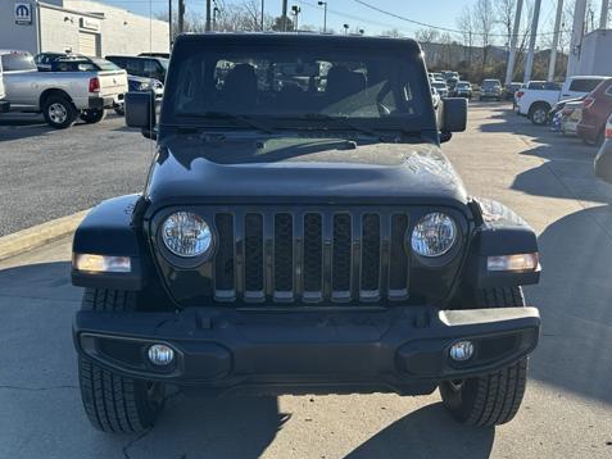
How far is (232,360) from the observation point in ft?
8.53

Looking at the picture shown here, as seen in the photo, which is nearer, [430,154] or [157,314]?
[157,314]

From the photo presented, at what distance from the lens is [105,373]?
121 inches

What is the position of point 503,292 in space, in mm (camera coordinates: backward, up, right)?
(-3056, -284, 882)

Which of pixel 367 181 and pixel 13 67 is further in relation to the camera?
pixel 13 67

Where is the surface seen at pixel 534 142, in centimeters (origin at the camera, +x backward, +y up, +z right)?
(-1930, 242, 639)

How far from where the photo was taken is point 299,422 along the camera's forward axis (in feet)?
11.7

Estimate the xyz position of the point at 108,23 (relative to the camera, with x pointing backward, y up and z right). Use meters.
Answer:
(-54.83, 16.06, -15.42)

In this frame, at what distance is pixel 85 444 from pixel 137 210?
4.00 ft

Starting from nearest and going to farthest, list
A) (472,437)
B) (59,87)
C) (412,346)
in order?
(412,346) → (472,437) → (59,87)

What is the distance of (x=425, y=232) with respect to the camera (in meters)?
2.84

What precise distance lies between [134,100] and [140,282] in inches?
75.0

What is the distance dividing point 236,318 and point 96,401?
93 cm

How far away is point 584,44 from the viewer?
113 ft

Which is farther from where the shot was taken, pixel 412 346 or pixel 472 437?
pixel 472 437

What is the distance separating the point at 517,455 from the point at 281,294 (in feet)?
4.75

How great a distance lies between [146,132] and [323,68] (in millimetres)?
1275

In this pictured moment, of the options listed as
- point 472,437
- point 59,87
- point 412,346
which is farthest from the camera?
point 59,87

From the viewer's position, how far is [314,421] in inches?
141

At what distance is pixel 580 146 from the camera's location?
1838cm

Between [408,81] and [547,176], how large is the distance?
30.0ft

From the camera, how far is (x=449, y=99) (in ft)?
14.6

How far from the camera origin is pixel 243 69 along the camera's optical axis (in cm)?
405
